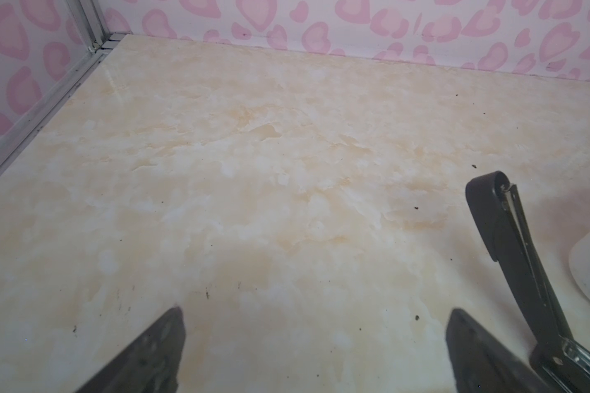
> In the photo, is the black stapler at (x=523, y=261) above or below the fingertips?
above
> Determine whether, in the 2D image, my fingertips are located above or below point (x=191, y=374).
above
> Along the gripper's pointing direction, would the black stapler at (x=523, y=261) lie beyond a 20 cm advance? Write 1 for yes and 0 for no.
0
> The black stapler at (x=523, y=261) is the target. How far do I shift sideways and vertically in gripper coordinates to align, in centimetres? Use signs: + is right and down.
(+16.0, +6.6)
